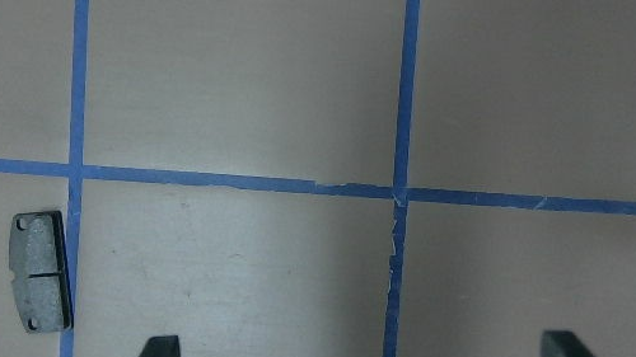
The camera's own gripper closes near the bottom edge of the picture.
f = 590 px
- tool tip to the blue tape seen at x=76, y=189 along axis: 0.275 metres
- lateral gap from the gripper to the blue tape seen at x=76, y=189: Left: 0.188 metres
